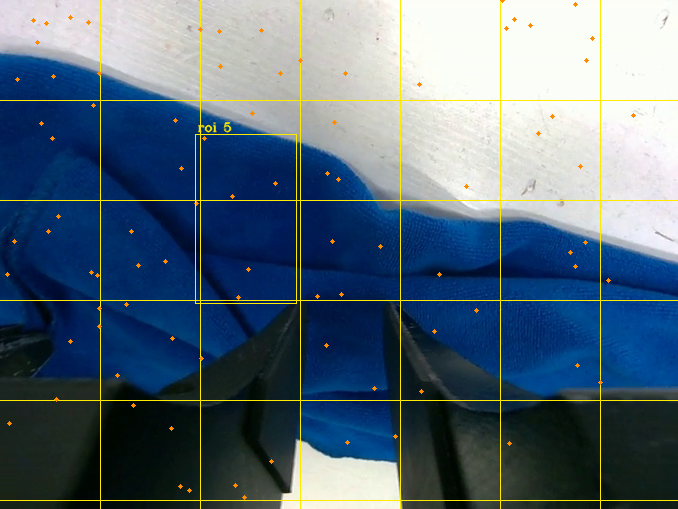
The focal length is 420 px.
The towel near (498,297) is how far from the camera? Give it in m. 0.16
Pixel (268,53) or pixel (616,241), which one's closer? pixel (268,53)
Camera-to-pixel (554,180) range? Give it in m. 0.16
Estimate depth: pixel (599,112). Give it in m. 0.15
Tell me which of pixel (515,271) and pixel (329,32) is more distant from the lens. pixel (515,271)
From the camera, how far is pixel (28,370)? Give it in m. 0.16
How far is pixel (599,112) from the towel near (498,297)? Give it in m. 0.08
